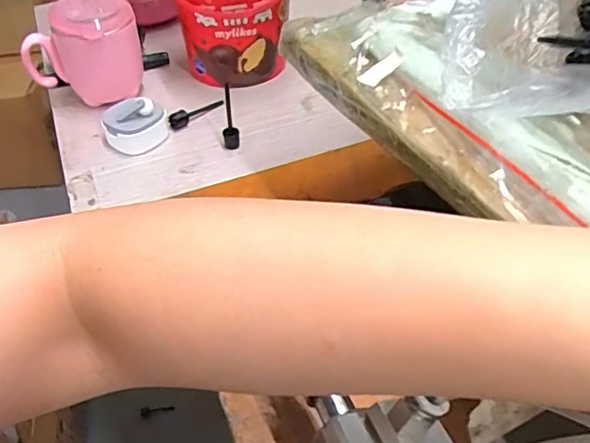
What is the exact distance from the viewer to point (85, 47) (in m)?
0.51

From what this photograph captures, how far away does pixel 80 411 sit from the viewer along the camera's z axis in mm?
1051

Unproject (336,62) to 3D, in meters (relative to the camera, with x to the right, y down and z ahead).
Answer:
(0.024, -0.094, 0.327)

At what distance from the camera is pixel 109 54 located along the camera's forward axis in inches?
20.68

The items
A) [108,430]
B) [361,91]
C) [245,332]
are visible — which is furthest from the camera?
[108,430]

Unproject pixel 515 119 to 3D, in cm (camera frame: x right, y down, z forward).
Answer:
(9.4, -4.4, 24.5)

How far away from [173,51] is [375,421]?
0.59 metres

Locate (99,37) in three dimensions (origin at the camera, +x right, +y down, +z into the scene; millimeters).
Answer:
(-181, -170, 495)

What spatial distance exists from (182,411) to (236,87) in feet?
2.42

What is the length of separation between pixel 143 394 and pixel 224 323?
0.99m

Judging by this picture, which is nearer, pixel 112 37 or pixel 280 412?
pixel 280 412

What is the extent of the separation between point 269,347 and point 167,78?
19.45 inches

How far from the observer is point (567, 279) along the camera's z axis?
0.448 ft

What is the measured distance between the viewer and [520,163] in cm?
23.5

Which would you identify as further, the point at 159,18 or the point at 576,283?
the point at 159,18

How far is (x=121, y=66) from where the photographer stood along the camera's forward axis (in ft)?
1.80

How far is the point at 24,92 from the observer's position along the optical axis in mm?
1362

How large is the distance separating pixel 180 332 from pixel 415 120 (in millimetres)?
169

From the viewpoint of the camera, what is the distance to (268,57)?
0.56 m

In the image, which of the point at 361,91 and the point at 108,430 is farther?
the point at 108,430

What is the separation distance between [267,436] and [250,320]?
172 mm

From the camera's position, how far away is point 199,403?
1091 mm

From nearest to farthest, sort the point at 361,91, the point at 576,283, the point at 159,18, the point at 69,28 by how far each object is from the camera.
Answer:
the point at 576,283 → the point at 361,91 → the point at 69,28 → the point at 159,18
